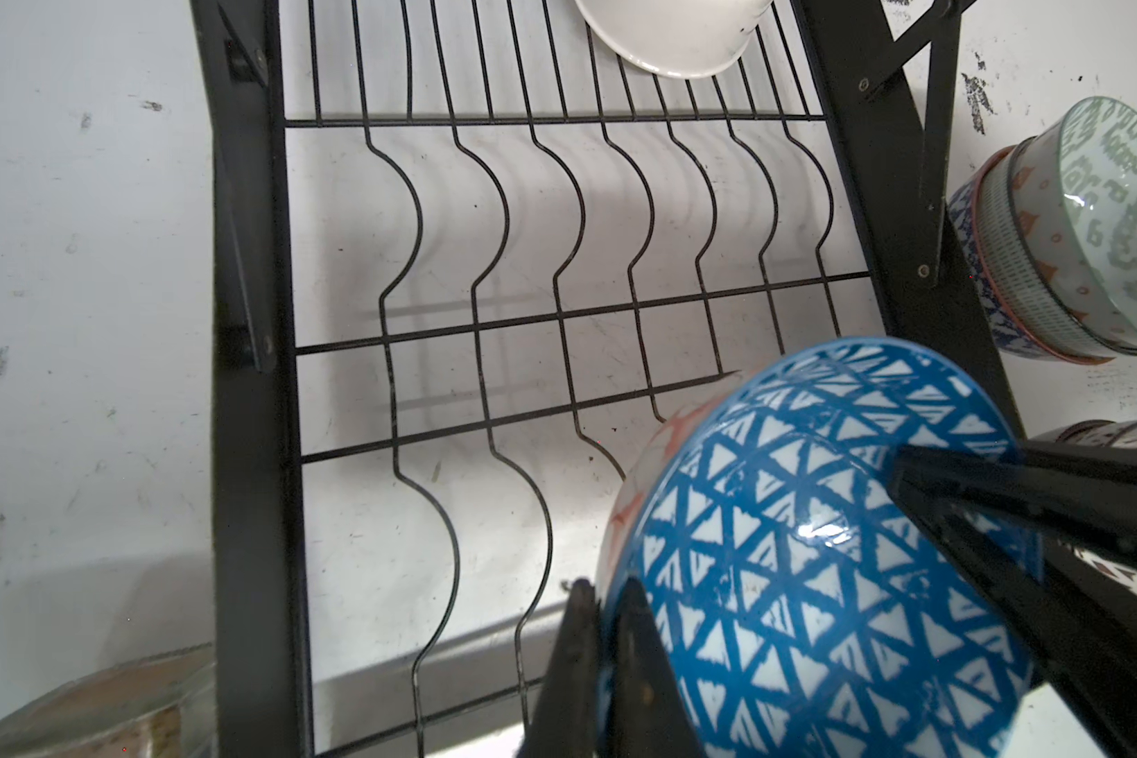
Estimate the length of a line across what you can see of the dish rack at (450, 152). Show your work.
Physical size ≈ 28.7 cm
Edge pixels: (215, 344), (976, 300)
Apparent size = √((976 − 215)² + (344 − 300)²) = 762 px
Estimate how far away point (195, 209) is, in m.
0.196
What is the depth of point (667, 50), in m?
0.229
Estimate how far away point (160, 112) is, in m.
0.201
